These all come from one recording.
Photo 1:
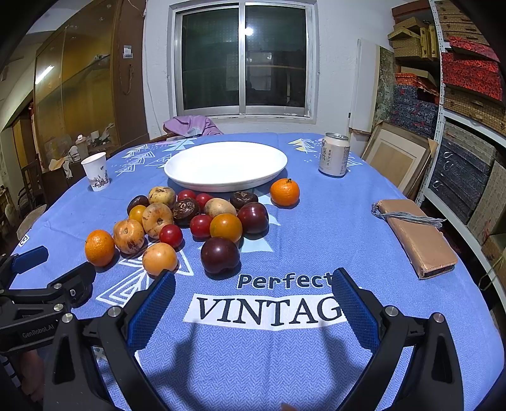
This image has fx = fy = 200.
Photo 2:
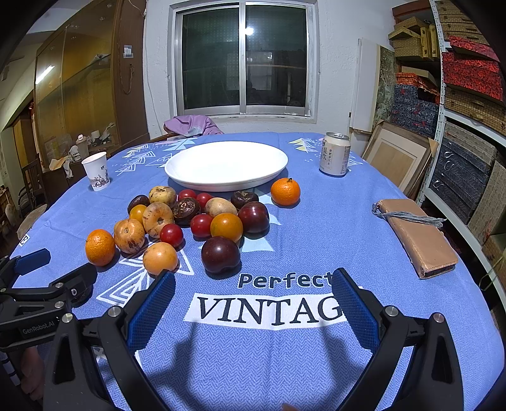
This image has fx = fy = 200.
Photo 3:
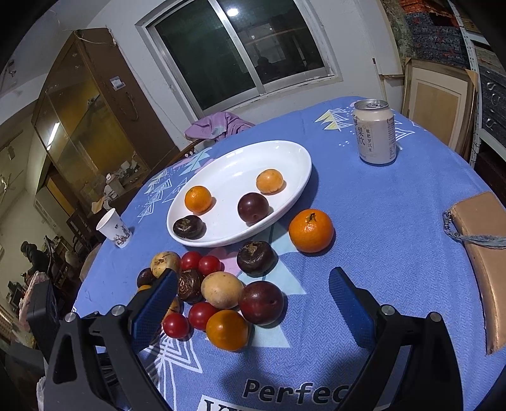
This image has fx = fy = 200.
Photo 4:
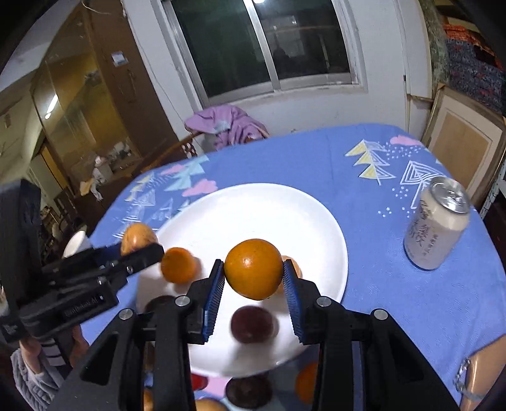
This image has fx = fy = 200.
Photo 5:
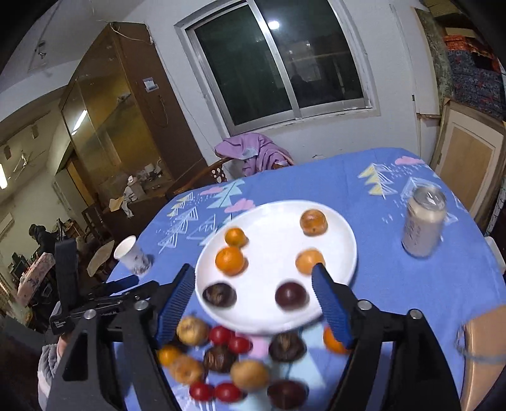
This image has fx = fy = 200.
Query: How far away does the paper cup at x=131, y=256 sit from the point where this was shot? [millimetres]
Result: about 368 mm
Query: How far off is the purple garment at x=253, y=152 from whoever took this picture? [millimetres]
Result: about 1068 mm
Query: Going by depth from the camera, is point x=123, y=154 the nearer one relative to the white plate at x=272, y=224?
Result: no
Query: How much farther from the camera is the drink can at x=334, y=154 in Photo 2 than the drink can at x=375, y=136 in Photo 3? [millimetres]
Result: 158 mm
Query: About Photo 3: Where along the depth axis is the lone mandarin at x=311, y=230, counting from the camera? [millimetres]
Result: about 177 mm
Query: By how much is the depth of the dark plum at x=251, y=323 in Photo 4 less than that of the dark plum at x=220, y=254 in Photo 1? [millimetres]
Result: 38 mm
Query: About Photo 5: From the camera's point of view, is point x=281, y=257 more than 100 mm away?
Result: yes
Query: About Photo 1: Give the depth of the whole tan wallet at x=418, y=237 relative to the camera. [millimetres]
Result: about 203 mm
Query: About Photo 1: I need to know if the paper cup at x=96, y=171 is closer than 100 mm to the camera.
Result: no
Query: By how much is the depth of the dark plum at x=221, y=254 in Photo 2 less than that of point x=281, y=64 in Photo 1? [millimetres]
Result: 1017 mm
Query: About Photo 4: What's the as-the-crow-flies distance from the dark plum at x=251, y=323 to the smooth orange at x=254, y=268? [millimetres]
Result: about 68 mm
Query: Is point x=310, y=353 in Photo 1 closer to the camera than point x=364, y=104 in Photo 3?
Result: yes
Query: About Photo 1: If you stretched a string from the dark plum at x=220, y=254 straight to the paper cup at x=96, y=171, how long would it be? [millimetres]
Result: about 407 mm
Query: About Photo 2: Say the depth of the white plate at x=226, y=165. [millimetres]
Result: about 428 mm
